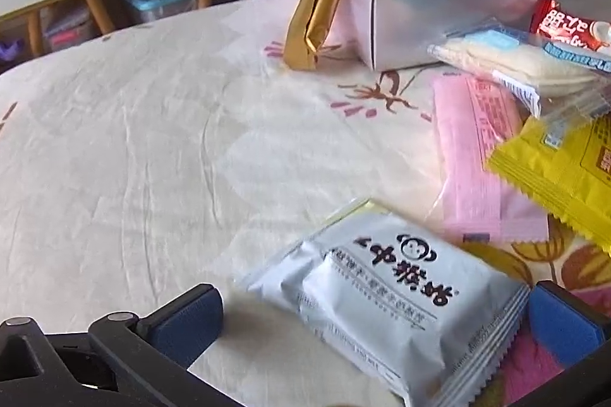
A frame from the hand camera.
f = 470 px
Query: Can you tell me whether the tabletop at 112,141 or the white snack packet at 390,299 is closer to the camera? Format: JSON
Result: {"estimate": "white snack packet"}
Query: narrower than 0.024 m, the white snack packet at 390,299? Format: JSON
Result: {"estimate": false}
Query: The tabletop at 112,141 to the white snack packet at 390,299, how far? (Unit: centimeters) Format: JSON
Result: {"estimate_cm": 17.8}
